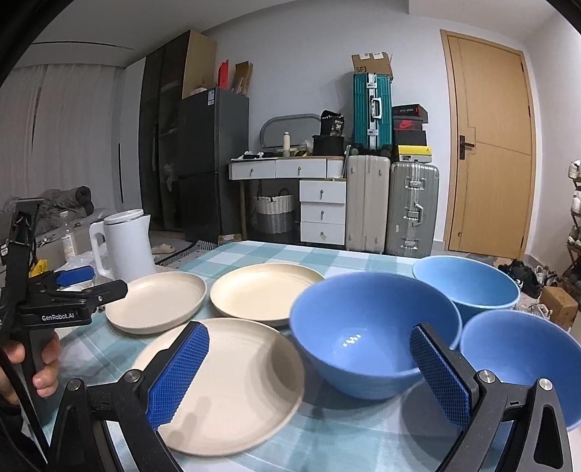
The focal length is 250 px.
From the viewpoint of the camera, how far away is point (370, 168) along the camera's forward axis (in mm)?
1733

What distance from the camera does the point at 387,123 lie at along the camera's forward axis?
1692 millimetres

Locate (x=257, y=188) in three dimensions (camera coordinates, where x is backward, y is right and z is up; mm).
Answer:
(-2435, -342, 482)

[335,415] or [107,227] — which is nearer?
[335,415]

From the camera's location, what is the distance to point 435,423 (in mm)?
158

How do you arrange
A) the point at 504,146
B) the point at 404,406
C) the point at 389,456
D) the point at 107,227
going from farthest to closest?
1. the point at 504,146
2. the point at 107,227
3. the point at 404,406
4. the point at 389,456

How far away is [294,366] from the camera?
9.89 inches

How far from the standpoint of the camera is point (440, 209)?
2.095m

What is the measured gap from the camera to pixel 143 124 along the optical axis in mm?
2645

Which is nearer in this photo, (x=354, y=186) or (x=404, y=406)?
(x=404, y=406)

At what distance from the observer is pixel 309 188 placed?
1989 mm

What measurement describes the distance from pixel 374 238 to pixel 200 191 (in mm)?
1750

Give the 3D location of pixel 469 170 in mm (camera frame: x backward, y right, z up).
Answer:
(-1861, 1738, 688)

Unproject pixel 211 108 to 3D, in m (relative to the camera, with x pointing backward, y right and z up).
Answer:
(-2.071, -0.787, 1.252)

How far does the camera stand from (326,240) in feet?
6.743

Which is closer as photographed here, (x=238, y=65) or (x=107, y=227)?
(x=107, y=227)

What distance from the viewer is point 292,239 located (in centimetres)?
224.3

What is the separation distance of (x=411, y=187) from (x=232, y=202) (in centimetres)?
170.4

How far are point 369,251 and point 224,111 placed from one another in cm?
192.7

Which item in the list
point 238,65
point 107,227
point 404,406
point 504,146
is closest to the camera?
point 404,406

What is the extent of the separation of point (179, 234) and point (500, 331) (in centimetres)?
301.4

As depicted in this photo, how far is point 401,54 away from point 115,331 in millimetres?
2881

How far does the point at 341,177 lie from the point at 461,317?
1768 mm
